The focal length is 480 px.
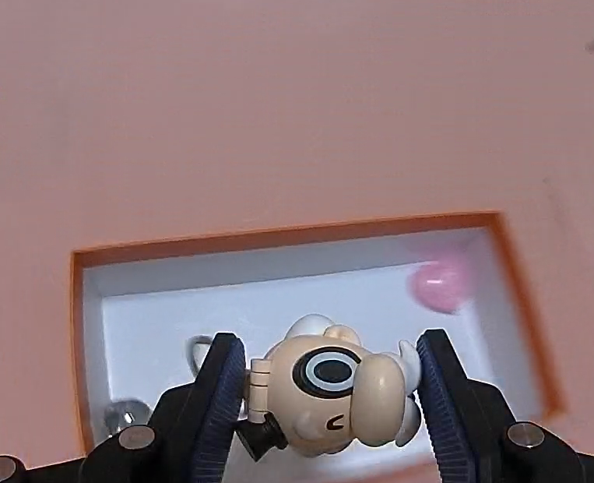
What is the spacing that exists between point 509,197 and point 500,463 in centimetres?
33.9

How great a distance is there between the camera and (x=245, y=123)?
0.36 m

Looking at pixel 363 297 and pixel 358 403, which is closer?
pixel 358 403

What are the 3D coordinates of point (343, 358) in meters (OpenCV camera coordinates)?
(0.010, 0.026, 0.104)

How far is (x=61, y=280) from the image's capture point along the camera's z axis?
283 mm

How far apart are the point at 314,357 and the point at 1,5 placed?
1.618ft

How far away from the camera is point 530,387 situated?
0.853ft

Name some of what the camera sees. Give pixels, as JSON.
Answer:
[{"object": "orange box", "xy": [525, 305]}]

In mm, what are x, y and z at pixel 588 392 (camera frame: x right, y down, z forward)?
(215, 115, 298)

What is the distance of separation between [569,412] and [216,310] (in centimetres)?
25.6

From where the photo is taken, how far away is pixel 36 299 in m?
0.27

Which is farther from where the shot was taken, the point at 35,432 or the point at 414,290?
the point at 414,290

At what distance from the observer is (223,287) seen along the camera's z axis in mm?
297

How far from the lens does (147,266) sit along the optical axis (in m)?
0.26

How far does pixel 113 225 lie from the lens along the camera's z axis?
30.4 cm

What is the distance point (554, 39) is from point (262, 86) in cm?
37.8

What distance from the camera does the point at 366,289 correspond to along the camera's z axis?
31.2 centimetres

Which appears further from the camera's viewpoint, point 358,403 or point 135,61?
point 135,61
